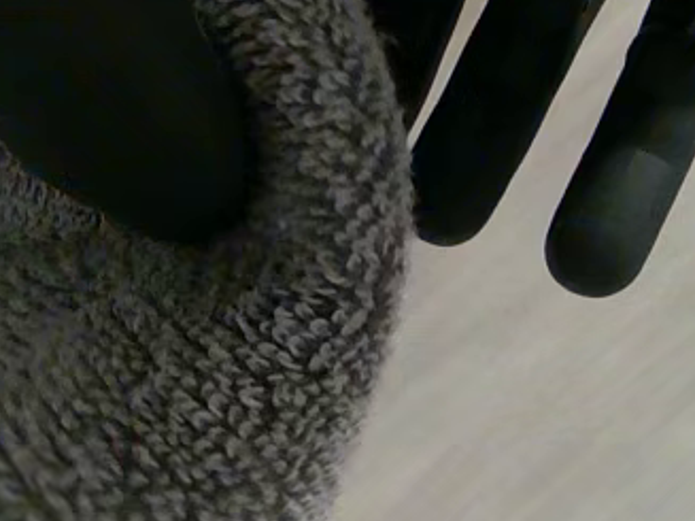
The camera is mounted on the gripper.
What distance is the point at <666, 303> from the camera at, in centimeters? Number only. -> 55.8
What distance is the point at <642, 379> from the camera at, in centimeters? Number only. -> 55.4
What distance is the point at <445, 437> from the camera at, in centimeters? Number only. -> 57.4
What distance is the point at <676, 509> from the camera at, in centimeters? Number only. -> 53.9
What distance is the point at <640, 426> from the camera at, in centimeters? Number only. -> 55.0
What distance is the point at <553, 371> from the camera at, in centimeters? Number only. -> 56.6
